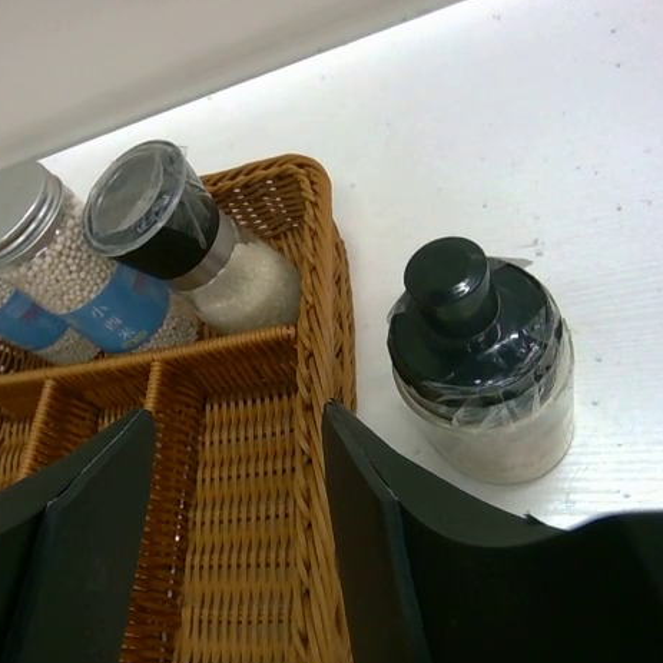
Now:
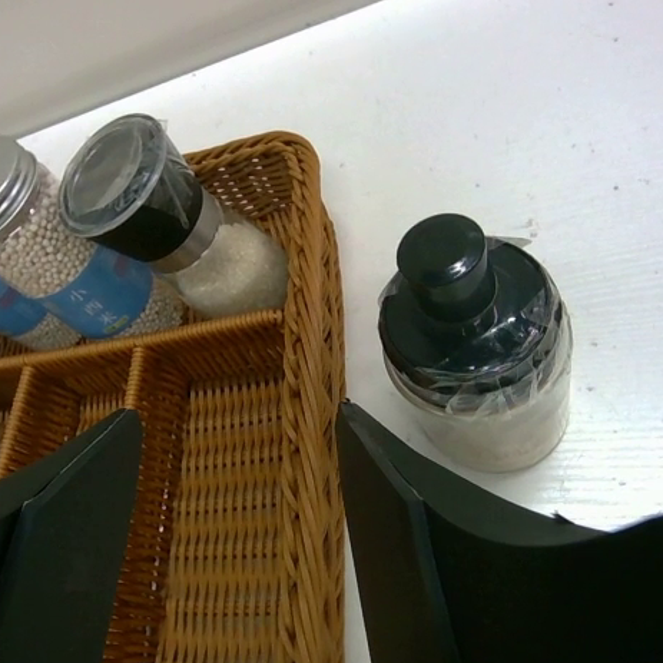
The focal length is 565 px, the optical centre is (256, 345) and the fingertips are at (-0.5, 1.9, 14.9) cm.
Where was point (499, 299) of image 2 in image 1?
[502, 317]
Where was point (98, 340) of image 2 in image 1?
[116, 354]
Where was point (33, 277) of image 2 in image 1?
[57, 294]
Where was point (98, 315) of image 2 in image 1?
[117, 331]
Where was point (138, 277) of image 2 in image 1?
[156, 294]
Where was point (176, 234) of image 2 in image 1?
[194, 253]
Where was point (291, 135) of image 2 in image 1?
[304, 158]
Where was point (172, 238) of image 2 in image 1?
[190, 257]
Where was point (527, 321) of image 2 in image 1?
[529, 338]
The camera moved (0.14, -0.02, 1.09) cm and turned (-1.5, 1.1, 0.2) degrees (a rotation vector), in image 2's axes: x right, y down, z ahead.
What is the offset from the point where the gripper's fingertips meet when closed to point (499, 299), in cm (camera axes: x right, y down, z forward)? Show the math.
In image 1: (502, 317)
Lens distortion: small
With the camera's turn undone = (502, 317) rotated by (1.5, -1.1, -0.2) degrees = (489, 302)
Parallax in x = 489 - 499 = -10 px
Pixels from centre = 489 - 256 = 233 px
Depth = (focal length * move right - pixels from centre * move ahead) / parallax = (565 * 0.14 - 233 * 1.09) / (-10) = (79.1 - 253.97) / (-10) = -174.87 / (-10) = 17.5 cm
Right of the camera = (x - centre x) * depth / focal length = (499 - 256) * 17.5 / 565 = 7.5 cm
Down from the camera = (y - centre y) * depth / focal length = (299 - 345) * 17.5 / 565 = -1.4 cm
Offset = (right, down, depth) - fingertips = (7.5, -1.4, 17.5) - (-0.5, 1.9, 14.9) = (8.0, -3.3, 2.6) cm
Would the fingertips close on that exact spot? no
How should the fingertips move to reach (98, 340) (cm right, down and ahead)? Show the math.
In image 1: (116, 354)
Lens distortion: small
With the camera's turn undone = (116, 354) rotated by (1.5, -1.1, -0.2) degrees = (104, 340)
Parallax in x = 104 - 98 = 6 px, too small to triangulate
Depth ~ 34.1 cm
Right of the camera = (x - centre x) * depth / focal length = (98 - 256) * 34.1 / 565 = -9.5 cm
Down from the camera = (y - centre y) * depth / focal length = (340 - 345) * 34.1 / 565 = -0.3 cm
Offset = (right, down, depth) - fingertips = (-9.5, -0.3, 34.1) - (-0.5, 1.9, 14.9) = (-9.0, -2.2, 19.2) cm
Would the fingertips close on that exact spot? no
